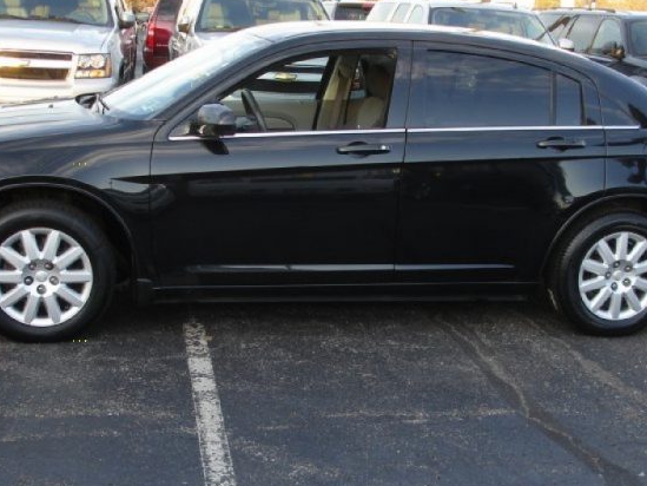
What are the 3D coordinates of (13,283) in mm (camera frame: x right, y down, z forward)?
(-1617, 212, 5474)

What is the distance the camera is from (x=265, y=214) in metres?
5.61

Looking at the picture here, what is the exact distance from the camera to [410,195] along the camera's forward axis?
18.9ft

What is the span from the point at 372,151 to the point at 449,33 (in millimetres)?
883

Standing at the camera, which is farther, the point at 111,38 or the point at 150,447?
the point at 111,38

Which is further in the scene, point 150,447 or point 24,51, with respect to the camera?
point 24,51

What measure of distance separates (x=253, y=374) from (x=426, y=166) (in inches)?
58.2

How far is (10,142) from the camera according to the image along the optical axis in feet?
18.0

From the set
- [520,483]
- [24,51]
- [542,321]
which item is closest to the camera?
[520,483]

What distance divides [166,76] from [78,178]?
1148mm

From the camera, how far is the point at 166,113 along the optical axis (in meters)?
5.61

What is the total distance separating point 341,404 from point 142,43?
72.1ft

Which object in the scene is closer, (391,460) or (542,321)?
(391,460)

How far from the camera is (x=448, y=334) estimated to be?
6.11 m

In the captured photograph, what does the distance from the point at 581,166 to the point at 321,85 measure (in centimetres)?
157

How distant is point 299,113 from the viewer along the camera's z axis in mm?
5982

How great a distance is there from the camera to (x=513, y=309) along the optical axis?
6.67 metres

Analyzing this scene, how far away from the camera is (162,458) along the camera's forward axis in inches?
170

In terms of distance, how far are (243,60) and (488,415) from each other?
2329 millimetres

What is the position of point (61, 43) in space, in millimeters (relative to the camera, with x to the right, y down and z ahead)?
(-2763, -2108, 11178)

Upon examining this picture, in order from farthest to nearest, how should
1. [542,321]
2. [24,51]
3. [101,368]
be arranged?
[24,51] > [542,321] > [101,368]

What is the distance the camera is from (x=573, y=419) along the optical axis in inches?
196

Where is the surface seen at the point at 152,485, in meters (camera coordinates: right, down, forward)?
(-0.67, 0.94, 4.07)
